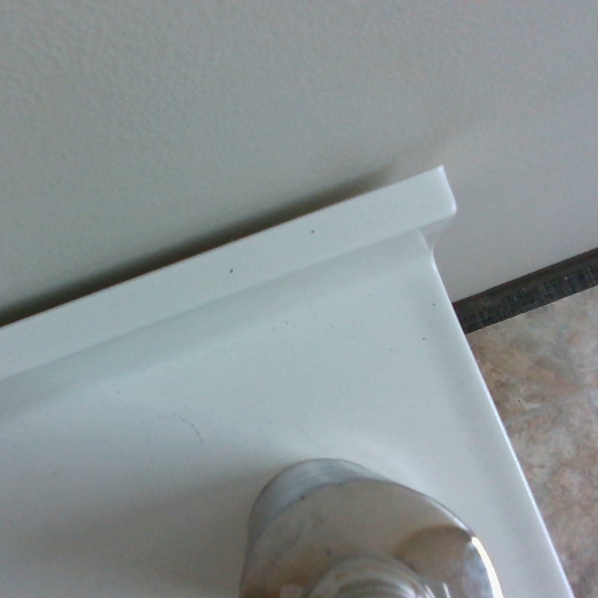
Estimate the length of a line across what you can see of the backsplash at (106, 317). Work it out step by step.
Real span ≈ 1.7 cm
Edge pixels: (97, 292), (114, 337)
Span in the image = √((114 - 97)² + (337 - 292)²) = 48 px
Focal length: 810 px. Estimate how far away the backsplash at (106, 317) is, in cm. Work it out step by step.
Depth = focal length · real span / span in the image = 810 · 1.7 / 48 = 28.7 cm
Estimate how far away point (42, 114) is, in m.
0.17
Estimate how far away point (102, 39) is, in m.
0.15
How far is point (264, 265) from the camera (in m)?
0.28
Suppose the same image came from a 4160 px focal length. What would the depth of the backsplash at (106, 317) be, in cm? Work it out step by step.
Depth = focal length · real span / span in the image = 4160 · 1.7 / 48 = 147.3 cm
